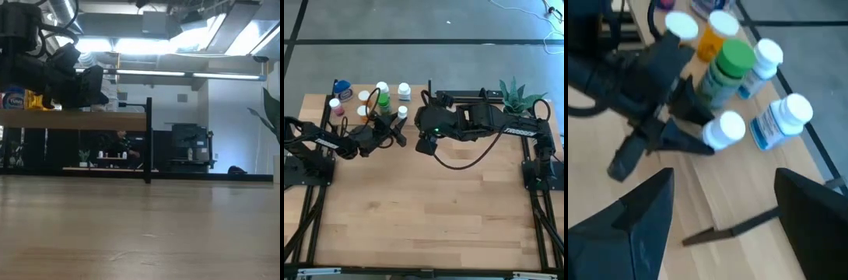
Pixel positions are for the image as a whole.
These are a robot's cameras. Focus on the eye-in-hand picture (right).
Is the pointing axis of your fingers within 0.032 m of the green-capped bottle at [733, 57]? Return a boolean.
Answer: False
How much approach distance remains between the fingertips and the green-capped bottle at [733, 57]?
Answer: 207 mm along the approach axis.
